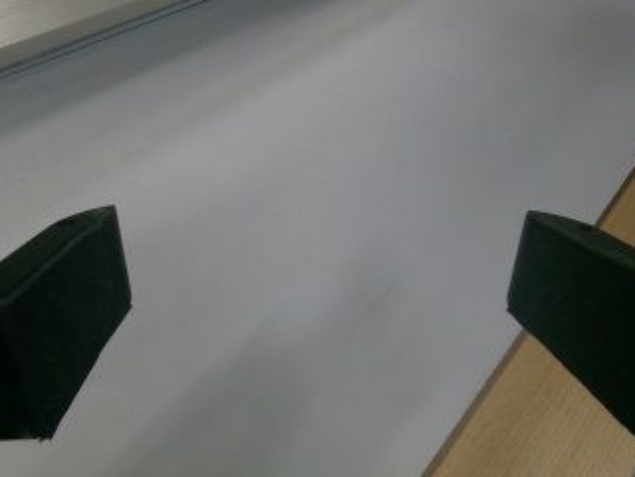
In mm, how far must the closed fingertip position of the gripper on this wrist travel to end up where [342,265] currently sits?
57

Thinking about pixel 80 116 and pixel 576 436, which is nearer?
pixel 576 436

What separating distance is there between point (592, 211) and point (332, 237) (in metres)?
0.125

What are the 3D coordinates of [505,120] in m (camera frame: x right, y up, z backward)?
(0.100, 0.063, -0.236)

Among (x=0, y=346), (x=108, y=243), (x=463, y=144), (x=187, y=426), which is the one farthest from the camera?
(x=463, y=144)

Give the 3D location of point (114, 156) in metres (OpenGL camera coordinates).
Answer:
(-0.090, 0.036, -0.185)

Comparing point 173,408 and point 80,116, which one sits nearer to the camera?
point 173,408

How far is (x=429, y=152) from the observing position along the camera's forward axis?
213mm

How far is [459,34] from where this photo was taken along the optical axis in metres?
0.280

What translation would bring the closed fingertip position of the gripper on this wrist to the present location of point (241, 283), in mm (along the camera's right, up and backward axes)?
(-31, -14, -45)

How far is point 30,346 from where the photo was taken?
67mm

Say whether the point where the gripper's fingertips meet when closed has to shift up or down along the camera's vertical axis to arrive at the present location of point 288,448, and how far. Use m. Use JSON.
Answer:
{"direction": "down", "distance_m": 0.060}

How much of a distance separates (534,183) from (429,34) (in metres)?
0.126

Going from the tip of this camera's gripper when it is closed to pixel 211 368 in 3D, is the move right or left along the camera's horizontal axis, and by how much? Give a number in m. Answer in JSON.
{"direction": "left", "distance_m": 0.037}

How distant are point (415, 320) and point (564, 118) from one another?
0.163 metres

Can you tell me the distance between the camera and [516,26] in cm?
29.6

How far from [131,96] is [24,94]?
5.1 cm

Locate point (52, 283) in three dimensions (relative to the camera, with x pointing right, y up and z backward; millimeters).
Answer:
(-47, -8, -73)

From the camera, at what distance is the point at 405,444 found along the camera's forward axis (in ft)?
0.437

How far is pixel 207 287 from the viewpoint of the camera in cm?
15.4

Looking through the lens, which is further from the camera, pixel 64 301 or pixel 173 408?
pixel 173 408

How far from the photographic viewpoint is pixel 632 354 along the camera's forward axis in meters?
0.070

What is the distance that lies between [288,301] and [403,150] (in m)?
0.100

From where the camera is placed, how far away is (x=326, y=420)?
0.438 ft

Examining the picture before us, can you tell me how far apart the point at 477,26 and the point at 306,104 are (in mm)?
147

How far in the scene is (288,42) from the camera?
9.96 inches

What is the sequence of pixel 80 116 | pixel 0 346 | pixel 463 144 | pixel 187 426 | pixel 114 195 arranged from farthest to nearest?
1. pixel 463 144
2. pixel 80 116
3. pixel 114 195
4. pixel 187 426
5. pixel 0 346
